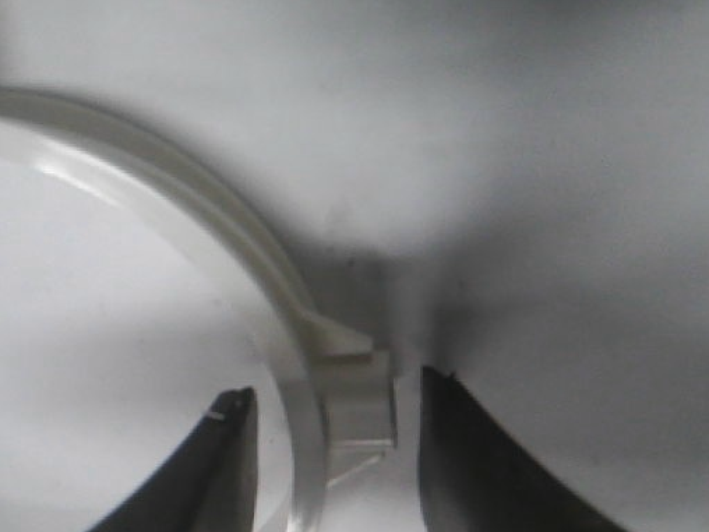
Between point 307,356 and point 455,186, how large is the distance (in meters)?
0.039

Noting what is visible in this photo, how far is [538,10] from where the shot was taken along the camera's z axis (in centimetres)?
11.0

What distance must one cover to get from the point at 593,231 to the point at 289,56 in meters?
0.061

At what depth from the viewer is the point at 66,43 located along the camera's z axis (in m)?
0.115

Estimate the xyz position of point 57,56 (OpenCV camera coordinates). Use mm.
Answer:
(-51, -36, 116)

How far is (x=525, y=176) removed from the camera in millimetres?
120

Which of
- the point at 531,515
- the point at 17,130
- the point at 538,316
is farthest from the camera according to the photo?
the point at 538,316

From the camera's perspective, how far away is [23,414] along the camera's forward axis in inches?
5.65

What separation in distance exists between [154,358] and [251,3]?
70mm

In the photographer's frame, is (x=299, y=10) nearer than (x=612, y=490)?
Yes

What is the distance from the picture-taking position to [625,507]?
0.142 m

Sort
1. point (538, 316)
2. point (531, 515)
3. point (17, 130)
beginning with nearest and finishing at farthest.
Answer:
point (531, 515) < point (17, 130) < point (538, 316)

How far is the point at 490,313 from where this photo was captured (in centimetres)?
12.9

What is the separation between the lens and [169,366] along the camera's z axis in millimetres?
138

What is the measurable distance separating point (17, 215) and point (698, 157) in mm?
121

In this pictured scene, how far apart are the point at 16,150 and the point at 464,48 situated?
7.2cm

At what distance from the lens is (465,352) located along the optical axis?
0.132 metres

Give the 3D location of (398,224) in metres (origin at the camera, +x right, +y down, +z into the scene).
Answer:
(0.008, -0.008, 0.124)

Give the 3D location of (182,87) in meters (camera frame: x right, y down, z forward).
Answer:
(-0.030, -0.031, 0.117)

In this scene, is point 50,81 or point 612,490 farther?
point 612,490

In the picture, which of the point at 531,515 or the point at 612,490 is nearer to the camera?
the point at 531,515

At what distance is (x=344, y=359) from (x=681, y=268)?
0.201 feet

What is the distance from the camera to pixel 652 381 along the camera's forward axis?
0.433 ft
